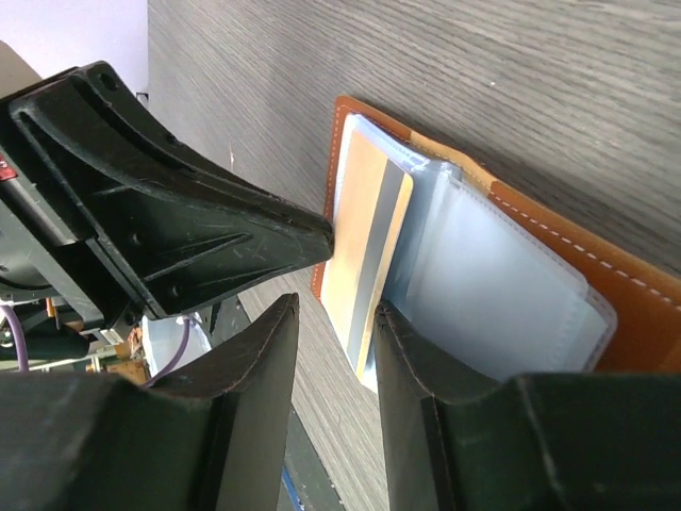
(1) Should the gripper move to the right or to the left in order to pull away from the tan credit card?
Solution: left
(2) does moving the card holder at column 644, row 295 to the tan credit card mean bringing it closer to the camera or farther from the camera?
Solution: farther
(3) Quick check: is the card holder at column 644, row 295 left or right of the hand in the frame?
Solution: right
(4) In this photo, which way must the card holder at column 644, row 295 travel vertically to reach the tan credit card: up or down?
Solution: up
